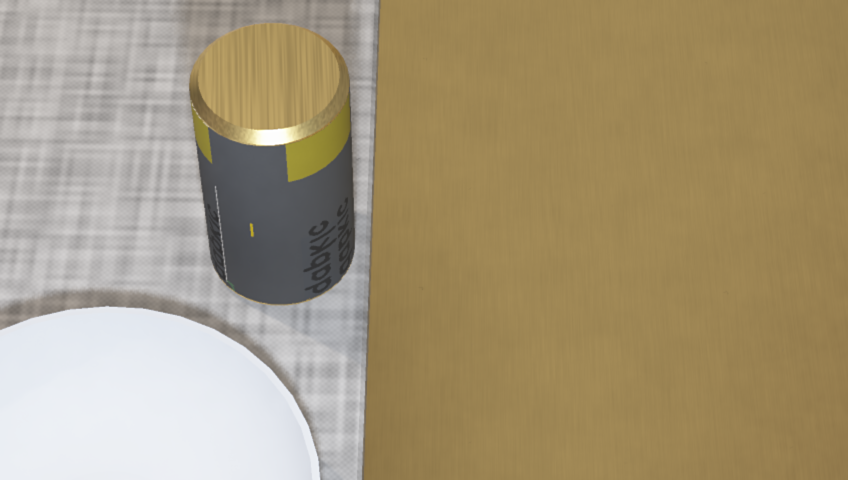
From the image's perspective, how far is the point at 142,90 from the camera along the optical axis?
1001 mm

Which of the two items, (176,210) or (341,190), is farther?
(176,210)

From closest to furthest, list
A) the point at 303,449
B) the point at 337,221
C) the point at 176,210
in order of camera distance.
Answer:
1. the point at 303,449
2. the point at 337,221
3. the point at 176,210

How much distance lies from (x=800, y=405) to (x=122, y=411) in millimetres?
1068

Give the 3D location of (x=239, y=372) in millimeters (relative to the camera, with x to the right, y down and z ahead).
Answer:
(-77, 55, 860)

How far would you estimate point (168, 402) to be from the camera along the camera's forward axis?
876mm

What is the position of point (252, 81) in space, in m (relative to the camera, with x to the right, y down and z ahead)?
(-0.070, -0.065, 0.844)

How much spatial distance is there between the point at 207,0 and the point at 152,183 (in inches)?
4.64

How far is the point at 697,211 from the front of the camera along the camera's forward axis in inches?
77.40

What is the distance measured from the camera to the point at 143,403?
2.881ft

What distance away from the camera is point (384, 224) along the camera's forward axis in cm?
195.4

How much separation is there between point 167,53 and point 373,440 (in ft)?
2.775

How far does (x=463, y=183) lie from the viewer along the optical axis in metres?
1.984

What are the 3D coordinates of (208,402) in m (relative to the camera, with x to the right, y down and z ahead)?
(-0.091, 0.068, 0.871)

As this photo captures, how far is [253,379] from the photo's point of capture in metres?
0.855

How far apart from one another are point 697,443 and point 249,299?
959 millimetres

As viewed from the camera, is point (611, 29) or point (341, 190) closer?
point (341, 190)

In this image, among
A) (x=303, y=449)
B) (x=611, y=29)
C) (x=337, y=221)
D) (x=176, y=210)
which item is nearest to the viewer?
(x=303, y=449)

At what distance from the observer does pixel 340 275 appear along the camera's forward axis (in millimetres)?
927

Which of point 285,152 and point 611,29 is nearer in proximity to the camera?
point 285,152

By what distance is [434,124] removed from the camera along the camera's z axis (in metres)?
2.027

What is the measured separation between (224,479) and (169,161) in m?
0.181

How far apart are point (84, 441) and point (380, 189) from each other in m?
1.115
